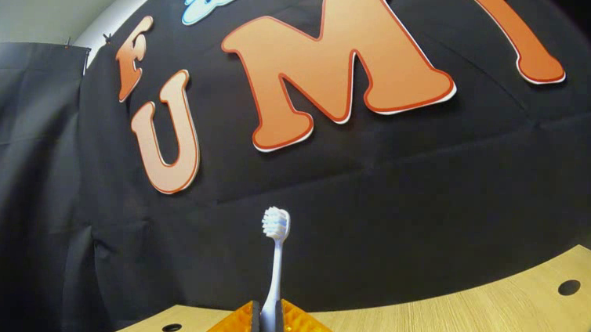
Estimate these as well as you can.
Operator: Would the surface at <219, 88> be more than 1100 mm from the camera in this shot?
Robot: No.
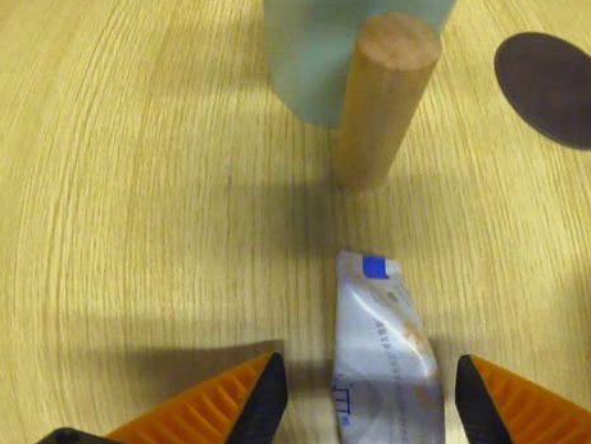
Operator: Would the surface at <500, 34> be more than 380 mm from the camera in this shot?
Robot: No.
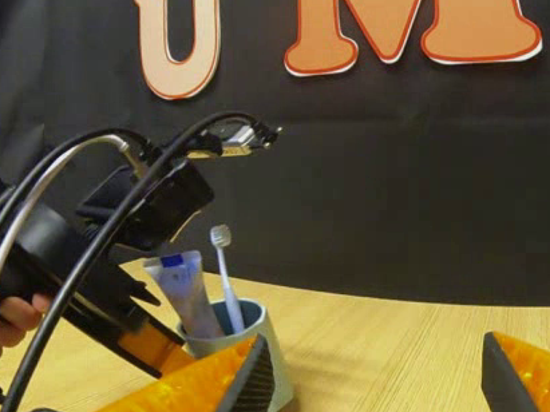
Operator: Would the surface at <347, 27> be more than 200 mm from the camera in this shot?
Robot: Yes.
